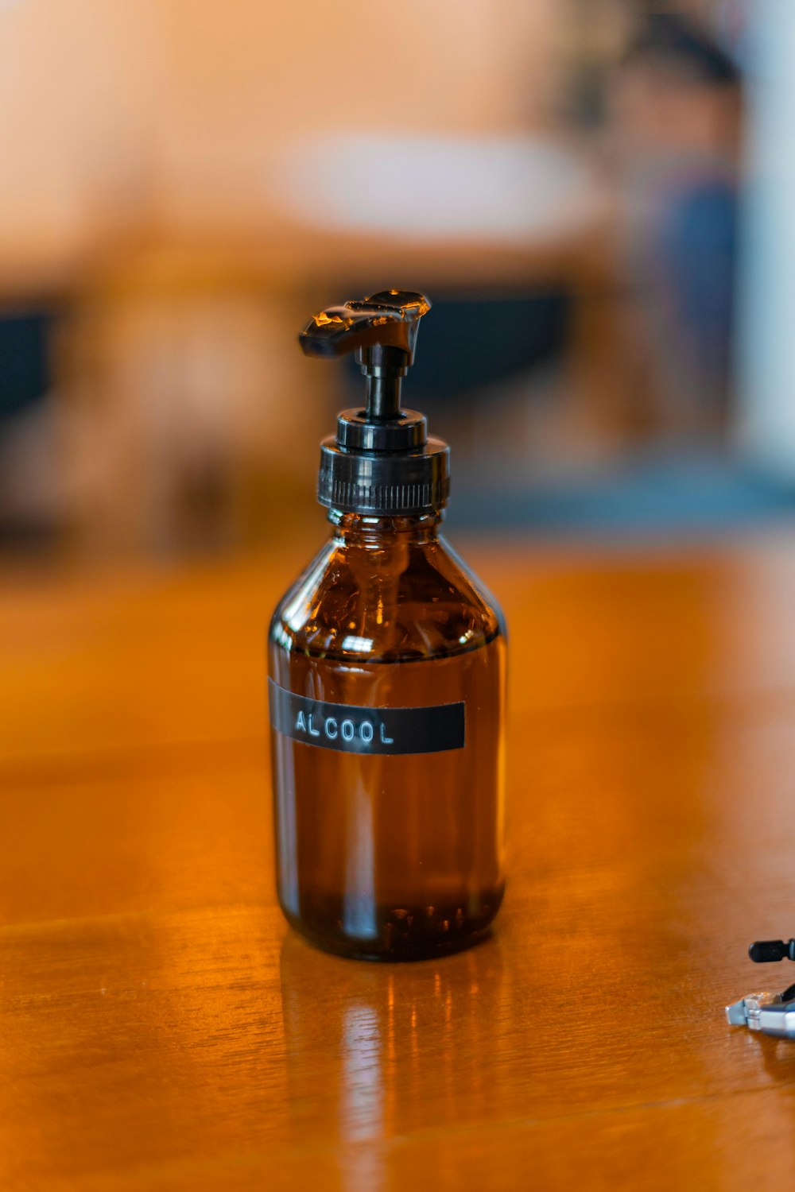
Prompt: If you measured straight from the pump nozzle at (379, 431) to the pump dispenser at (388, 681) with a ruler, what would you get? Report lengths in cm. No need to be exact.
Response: 6 cm.

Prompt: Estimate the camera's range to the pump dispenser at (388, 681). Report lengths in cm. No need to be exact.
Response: 54 cm.

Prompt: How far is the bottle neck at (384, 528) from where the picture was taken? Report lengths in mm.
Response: 548 mm.

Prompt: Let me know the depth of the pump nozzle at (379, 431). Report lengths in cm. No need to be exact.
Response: 53 cm.

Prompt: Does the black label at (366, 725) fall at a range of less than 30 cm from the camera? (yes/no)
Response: No.

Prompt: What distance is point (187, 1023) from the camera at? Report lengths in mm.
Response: 534 mm.

